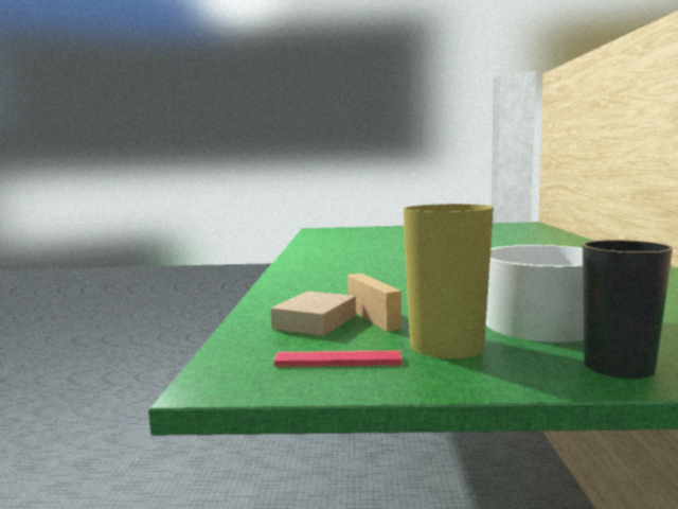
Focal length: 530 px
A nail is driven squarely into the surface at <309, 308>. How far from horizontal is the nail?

approximately 88°

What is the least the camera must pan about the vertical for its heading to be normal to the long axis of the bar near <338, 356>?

approximately 3°

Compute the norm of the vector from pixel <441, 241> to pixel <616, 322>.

approximately 20.0 centimetres

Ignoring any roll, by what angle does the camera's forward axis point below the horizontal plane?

approximately 10°

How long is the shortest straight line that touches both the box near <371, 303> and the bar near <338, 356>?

approximately 9.5 centimetres

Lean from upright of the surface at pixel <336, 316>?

approximately 0°

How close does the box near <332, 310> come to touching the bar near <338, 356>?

approximately 8.1 centimetres

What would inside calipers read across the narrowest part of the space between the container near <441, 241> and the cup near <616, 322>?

approximately 9.9 centimetres

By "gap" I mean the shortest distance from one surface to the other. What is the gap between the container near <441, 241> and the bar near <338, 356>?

approximately 2.6 centimetres

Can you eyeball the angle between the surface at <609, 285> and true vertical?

approximately 3°

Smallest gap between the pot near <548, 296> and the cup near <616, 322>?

approximately 3.7 centimetres

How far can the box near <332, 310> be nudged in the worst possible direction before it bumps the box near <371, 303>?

approximately 0.5 centimetres

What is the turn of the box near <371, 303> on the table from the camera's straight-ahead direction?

approximately 22°

